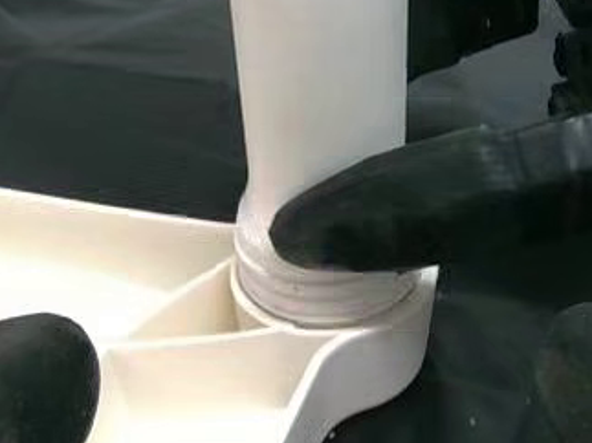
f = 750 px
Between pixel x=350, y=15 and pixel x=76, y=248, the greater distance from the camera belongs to pixel x=76, y=248.
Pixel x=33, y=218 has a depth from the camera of 223 mm.
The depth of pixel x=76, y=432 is 88 mm.
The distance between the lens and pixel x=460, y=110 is 274 mm.
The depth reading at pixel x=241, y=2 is 147 mm.
